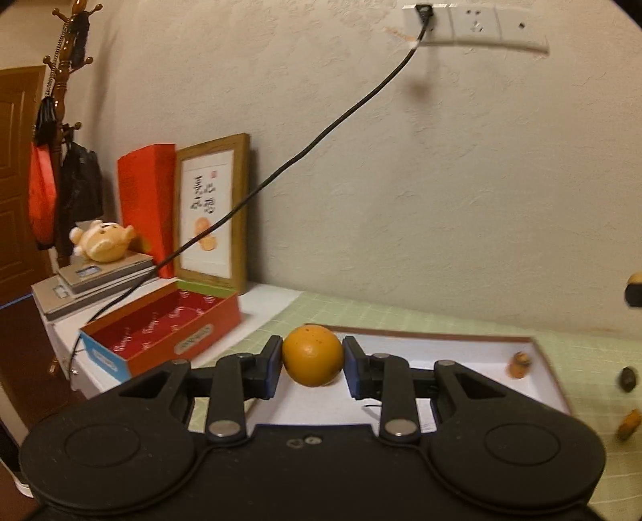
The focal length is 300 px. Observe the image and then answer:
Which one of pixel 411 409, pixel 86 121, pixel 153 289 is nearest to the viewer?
pixel 411 409

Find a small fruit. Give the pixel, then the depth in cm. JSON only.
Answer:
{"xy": [520, 363], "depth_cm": 31.3}

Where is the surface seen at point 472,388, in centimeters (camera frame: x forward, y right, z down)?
(8.3, 5.1, 3.8)

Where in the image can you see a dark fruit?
(626, 379)

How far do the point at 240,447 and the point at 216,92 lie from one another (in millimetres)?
795

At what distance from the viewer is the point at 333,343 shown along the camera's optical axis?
0.143 metres

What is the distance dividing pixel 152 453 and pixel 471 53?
598 millimetres

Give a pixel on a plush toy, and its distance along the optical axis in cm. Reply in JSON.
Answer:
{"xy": [102, 240], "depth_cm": 67.0}

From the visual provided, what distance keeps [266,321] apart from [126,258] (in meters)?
0.522

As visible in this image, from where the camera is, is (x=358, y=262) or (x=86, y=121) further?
(x=86, y=121)

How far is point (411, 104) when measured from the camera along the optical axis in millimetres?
445

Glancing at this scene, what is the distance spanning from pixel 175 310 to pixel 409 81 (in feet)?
2.073

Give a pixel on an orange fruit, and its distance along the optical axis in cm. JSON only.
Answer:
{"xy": [313, 356], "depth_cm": 13.6}

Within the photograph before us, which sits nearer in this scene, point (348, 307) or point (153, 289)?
point (348, 307)

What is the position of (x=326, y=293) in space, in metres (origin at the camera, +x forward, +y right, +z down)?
(0.651, 0.023, 0.048)

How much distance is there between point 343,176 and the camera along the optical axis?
552 millimetres

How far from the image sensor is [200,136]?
69.3cm

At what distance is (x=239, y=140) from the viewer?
1.902 feet

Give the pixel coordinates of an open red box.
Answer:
(168,328)

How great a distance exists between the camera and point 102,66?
0.889 meters

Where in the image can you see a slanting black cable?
[304, 152]

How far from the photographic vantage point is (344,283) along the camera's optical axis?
0.621 m

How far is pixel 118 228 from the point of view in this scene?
2.387 feet
